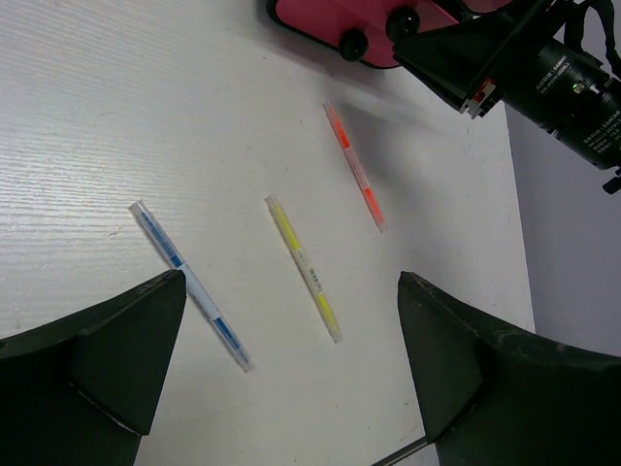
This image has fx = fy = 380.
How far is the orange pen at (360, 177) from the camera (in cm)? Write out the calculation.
True span ≈ 15.4 cm
Endpoints: (326, 100), (384, 229)
Span in the image = sqrt((384 - 326)^2 + (229 - 100)^2) = 141 px
Distance = focal length * true span / span in the image = 380 * 15.4 / 141 = 41.5 cm
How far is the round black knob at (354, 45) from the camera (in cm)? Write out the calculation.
True span ≈ 2.9 cm
Endpoints: (339, 45), (368, 45)
Span in the image = 368 - 339 = 29 px
Distance = focal length * true span / span in the image = 380 * 2.9 / 29 = 38.0 cm
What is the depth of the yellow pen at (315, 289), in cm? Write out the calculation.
True span ≈ 15.4 cm
Endpoints: (269, 195), (340, 340)
Span in the image = sqrt((340 - 269)^2 + (340 - 195)^2) = 161 px
Distance = focal length * true span / span in the image = 380 * 15.4 / 161 = 36.3 cm
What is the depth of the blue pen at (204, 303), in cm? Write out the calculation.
True span ≈ 15.3 cm
Endpoints: (135, 203), (251, 369)
Span in the image = sqrt((251 - 135)^2 + (369 - 203)^2) = 203 px
Distance = focal length * true span / span in the image = 380 * 15.3 / 203 = 28.6 cm
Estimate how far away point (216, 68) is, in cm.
31.9
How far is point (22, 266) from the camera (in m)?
0.217
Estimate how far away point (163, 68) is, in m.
0.288
